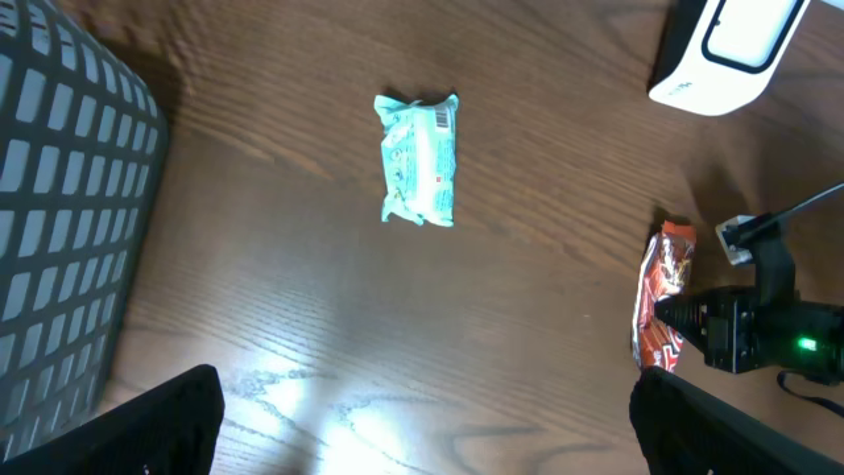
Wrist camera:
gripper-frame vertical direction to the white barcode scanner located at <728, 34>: up
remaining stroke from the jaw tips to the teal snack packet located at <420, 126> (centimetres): 31.8
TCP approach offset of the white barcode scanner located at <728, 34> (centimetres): 34.1
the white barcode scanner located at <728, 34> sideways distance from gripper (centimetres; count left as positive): -26.8
